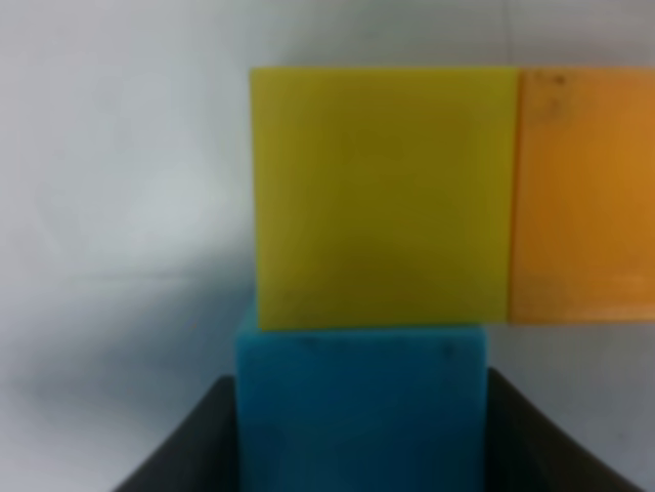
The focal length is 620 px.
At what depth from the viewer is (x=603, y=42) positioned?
0.127m

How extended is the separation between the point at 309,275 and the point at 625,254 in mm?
55

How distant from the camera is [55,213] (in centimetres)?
12.8

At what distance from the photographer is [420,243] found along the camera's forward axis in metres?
0.096

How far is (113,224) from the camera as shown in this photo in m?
0.129

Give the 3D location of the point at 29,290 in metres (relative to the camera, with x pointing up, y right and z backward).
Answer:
(-0.009, -0.062, -0.130)

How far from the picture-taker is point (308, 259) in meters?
0.095

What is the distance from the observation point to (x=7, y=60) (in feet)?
0.403

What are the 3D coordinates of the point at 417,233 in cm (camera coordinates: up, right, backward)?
(0.2, 1.3, -9.6)

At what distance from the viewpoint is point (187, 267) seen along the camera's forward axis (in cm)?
13.1

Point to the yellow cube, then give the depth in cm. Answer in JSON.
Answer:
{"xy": [381, 196], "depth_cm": 9.5}

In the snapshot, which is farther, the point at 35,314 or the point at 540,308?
the point at 35,314

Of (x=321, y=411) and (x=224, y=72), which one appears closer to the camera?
(x=321, y=411)

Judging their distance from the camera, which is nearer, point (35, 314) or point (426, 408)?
point (426, 408)

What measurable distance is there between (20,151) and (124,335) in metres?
0.042

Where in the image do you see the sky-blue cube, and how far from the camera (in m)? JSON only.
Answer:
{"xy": [360, 405], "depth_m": 0.097}

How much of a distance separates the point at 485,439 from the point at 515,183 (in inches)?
1.66

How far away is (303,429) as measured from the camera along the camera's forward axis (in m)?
0.098

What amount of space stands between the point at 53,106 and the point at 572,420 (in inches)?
4.46
